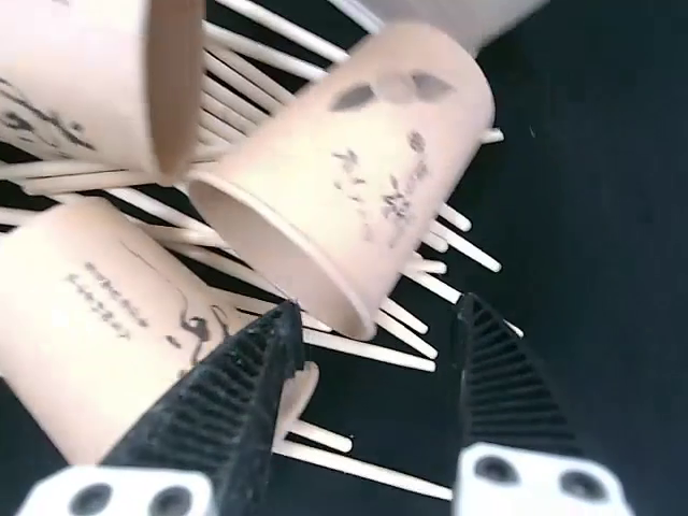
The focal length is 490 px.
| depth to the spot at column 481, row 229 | 0.219 metres |
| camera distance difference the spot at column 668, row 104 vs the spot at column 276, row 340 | 0.125 metres |
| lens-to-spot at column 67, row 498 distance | 0.072 metres |
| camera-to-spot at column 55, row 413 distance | 0.123 metres |
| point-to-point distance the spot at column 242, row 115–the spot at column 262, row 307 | 0.076 metres |
